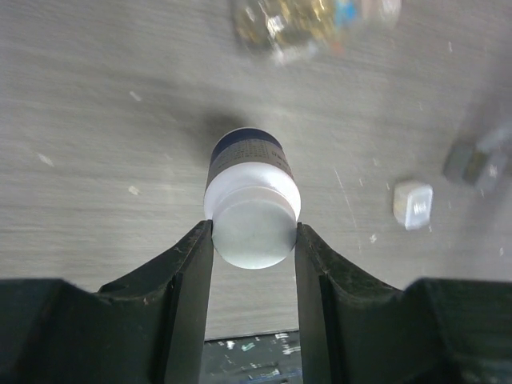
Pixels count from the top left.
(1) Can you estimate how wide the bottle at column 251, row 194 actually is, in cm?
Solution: 4.7 cm
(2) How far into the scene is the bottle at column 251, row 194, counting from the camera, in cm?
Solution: 13.5 cm
